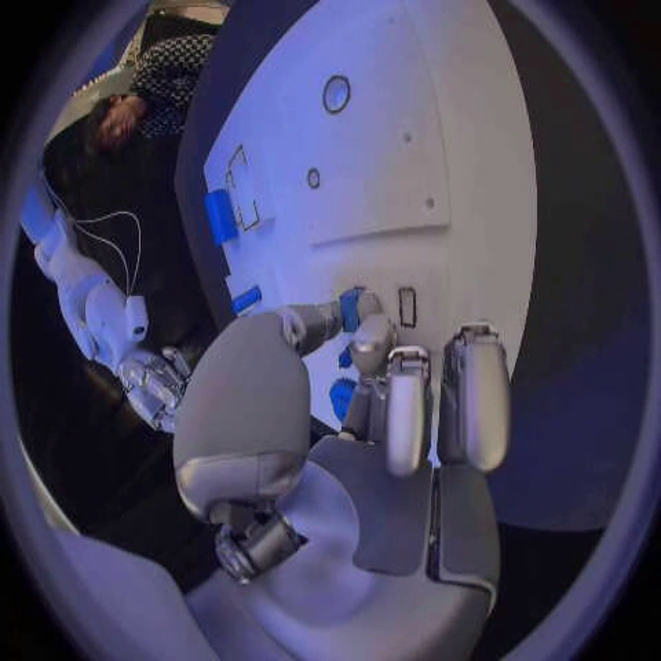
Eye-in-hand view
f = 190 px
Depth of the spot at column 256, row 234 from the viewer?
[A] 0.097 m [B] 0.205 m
[B] 0.205 m
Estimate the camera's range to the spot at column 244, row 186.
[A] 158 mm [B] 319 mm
[A] 158 mm
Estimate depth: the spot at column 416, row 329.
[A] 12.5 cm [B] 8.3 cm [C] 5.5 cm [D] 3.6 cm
[A] 12.5 cm
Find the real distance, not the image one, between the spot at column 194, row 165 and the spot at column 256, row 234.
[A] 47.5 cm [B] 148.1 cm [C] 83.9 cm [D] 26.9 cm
[D] 26.9 cm
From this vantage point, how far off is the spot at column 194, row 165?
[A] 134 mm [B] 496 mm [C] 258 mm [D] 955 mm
[C] 258 mm
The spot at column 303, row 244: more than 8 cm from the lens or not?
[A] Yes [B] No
[A] Yes
